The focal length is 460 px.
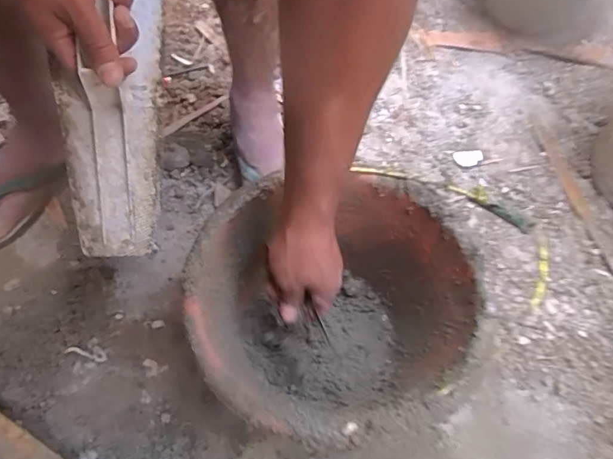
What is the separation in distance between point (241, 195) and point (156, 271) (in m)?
0.22

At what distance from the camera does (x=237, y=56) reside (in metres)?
0.60

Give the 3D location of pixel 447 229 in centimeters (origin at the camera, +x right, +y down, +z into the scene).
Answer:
(14.4, 0.0, 47.4)

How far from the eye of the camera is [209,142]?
74.8cm

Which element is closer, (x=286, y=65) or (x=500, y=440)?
(x=286, y=65)

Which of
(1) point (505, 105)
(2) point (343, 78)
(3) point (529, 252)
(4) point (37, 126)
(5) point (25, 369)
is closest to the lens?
(2) point (343, 78)

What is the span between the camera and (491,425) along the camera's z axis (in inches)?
22.68

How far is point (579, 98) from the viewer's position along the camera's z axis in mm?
843

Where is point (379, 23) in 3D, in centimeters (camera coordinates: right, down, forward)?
(4.6, -13.0, 29.3)

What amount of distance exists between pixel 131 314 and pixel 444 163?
53.1cm

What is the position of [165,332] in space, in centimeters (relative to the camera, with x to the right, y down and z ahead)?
(-18.4, 13.4, 58.3)

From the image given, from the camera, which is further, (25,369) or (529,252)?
(529,252)

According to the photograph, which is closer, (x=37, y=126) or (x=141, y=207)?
(x=141, y=207)

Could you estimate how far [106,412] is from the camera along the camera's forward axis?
1.730ft

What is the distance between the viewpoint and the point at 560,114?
813mm

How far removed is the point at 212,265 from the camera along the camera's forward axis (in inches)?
17.30

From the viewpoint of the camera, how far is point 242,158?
2.196 feet

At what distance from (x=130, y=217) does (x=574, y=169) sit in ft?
2.28

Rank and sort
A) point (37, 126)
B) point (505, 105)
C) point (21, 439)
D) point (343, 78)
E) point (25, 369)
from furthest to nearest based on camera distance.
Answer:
1. point (505, 105)
2. point (37, 126)
3. point (25, 369)
4. point (21, 439)
5. point (343, 78)

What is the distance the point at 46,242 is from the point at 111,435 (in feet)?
0.91

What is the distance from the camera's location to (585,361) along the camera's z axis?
63.0cm

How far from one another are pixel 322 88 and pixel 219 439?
418 mm

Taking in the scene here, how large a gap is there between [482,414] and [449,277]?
218mm
